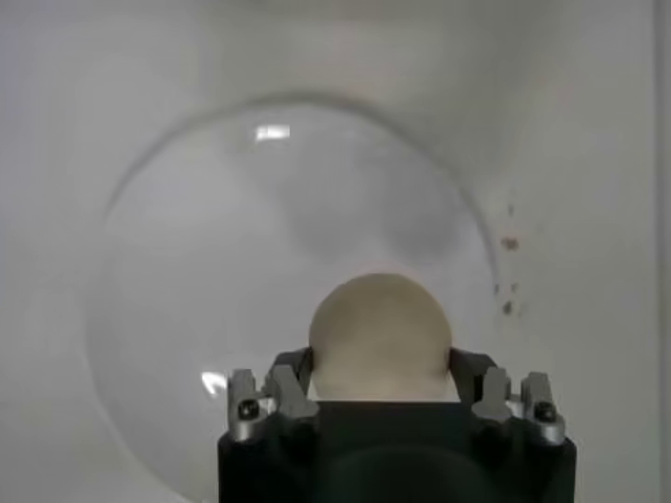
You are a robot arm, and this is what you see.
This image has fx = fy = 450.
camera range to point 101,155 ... 36.0cm.
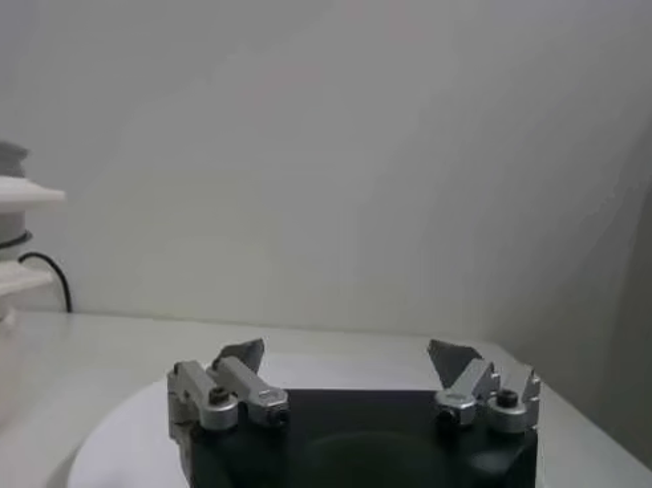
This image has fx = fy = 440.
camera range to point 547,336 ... 65.9cm.
